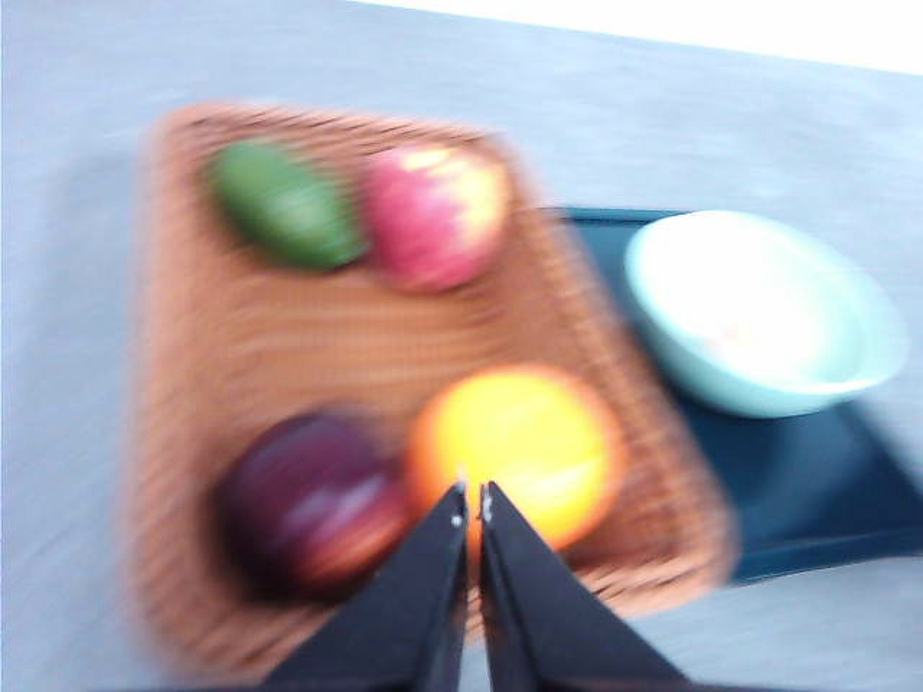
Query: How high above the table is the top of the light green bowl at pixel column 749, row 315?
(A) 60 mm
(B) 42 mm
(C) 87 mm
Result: A
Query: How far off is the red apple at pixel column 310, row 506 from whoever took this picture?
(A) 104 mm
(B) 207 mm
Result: B
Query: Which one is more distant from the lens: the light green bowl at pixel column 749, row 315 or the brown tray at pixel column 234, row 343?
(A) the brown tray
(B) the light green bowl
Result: B
